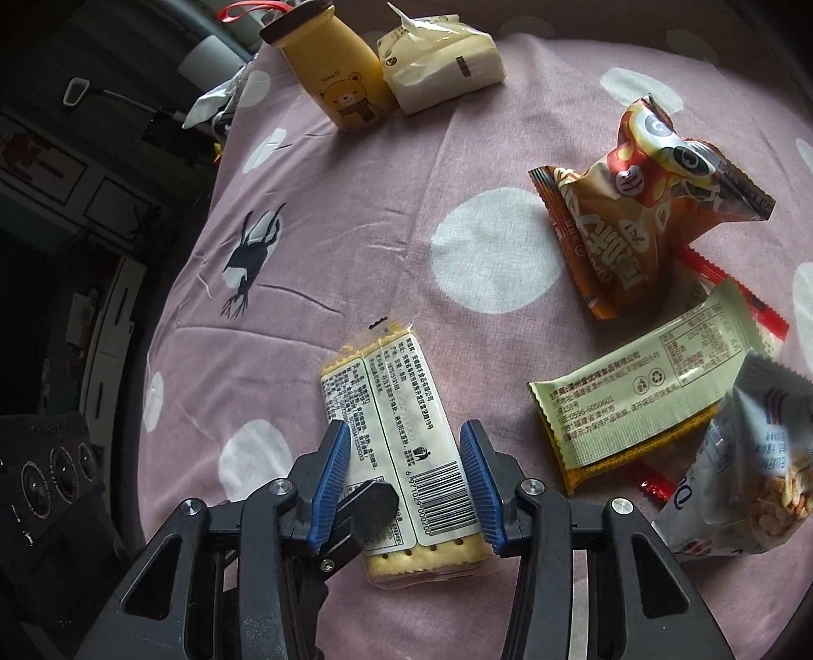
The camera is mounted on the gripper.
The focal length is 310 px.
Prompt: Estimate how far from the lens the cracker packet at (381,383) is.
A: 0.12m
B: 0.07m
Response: A

